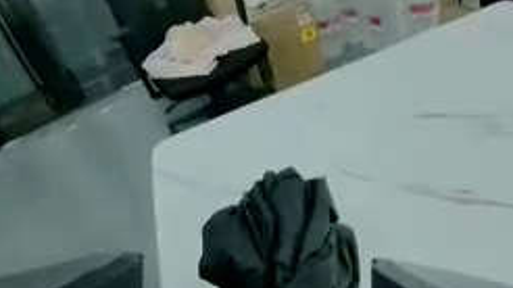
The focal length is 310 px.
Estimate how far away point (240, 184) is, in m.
0.334
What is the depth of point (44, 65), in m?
2.197
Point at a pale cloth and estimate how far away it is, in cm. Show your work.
Location: (190, 49)
Edges: (144, 62), (253, 33)
Apparent span = sqrt((253 - 144)^2 + (62 - 33)^2) = 113 px
True span ≈ 51.2 cm
Depth = focal length * true span / apparent span = 310 * 51.2 / 113 = 140.5 cm
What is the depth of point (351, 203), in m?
0.280
